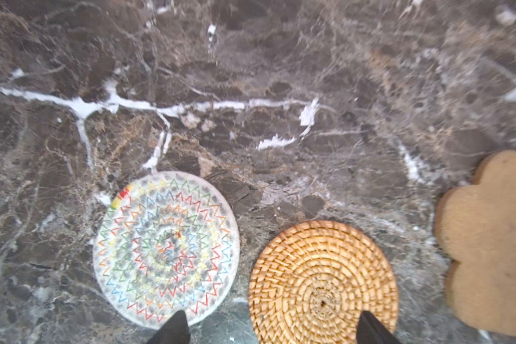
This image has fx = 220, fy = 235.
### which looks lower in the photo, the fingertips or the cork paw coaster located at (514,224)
the fingertips

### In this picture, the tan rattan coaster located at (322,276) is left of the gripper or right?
right

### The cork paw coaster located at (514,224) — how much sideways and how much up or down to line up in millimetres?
174 millimeters to the right, then 2 millimeters up

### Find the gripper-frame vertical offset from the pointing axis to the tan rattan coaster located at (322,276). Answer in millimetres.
31 millimeters down

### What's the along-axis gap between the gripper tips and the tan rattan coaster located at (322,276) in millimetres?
56 millimeters

